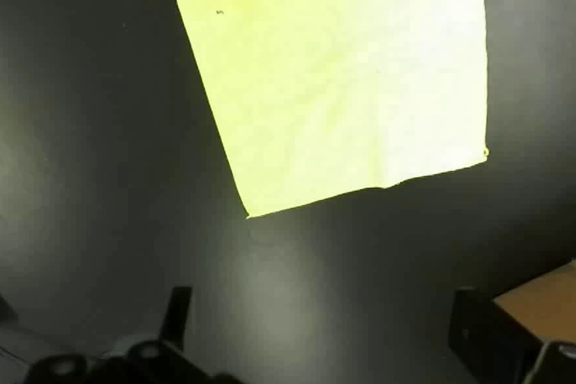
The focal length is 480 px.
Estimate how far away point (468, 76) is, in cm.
63.2
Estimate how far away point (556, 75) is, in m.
0.636
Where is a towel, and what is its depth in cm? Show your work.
Position in the image: (350, 97)
Endpoints: (211, 109), (487, 105)
Apparent span = √((487 - 211)² + (109 - 105)²) = 276 px
Physical span ≈ 37.5 cm
Distance from the camera = focal length × physical span / apparent span = 480 × 37.5 / 276 = 65.2 cm
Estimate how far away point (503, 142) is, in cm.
68.2
